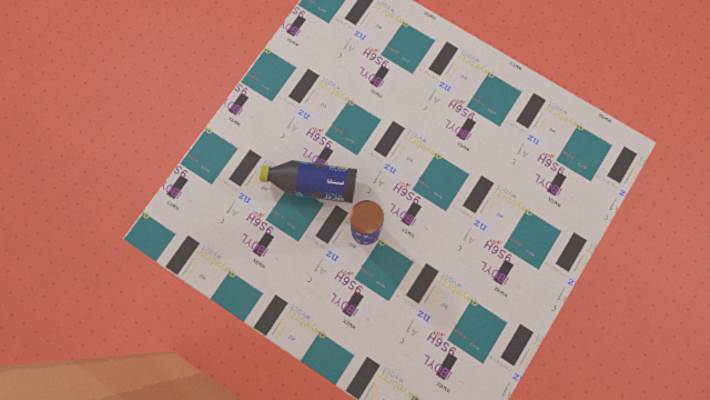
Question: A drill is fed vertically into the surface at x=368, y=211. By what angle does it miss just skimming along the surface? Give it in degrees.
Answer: ~90°

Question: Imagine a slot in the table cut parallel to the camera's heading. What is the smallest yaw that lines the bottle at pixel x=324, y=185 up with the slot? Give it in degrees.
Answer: ~80°

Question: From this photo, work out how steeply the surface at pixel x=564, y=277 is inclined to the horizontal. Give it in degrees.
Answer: ~0°

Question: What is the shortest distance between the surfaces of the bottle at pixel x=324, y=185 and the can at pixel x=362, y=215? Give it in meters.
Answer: ~0.023 m

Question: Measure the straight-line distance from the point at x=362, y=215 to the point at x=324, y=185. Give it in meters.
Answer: ~0.119 m

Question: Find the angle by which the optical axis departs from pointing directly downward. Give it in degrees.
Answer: ~12°

